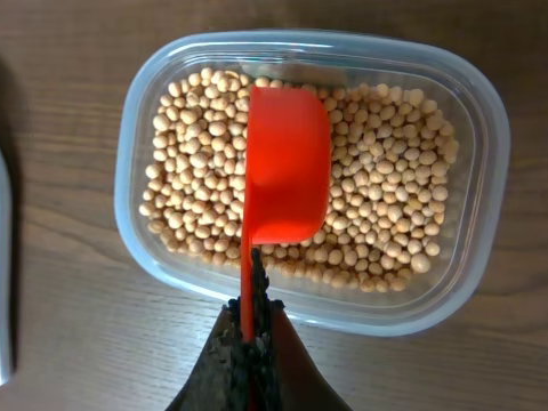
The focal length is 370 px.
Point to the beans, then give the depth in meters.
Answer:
(381, 217), 0.178 meters

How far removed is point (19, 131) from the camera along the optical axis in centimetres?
26.4

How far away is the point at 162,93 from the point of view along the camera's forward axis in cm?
17.2

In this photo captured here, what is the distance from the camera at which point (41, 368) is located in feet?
0.91

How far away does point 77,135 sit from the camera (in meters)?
0.26

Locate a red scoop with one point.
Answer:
(287, 166)

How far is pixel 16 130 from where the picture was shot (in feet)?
0.87

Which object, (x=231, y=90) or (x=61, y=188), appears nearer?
(x=231, y=90)

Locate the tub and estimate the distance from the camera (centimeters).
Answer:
[484, 136], 14.2 centimeters

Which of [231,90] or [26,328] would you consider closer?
[231,90]

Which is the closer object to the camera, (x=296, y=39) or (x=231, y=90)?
(x=296, y=39)

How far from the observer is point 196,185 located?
0.584ft

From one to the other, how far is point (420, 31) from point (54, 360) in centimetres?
33.9

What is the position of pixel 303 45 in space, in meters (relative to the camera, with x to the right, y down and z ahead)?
(0.012, -0.065, 0.150)

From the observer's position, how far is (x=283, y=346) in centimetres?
7.2

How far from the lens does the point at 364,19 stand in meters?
0.21

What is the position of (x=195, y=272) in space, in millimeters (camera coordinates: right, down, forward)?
(-37, 31, 172)

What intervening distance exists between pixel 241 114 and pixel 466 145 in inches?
3.81

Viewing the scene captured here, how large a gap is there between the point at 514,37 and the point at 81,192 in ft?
0.92

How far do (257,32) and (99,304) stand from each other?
0.718 ft
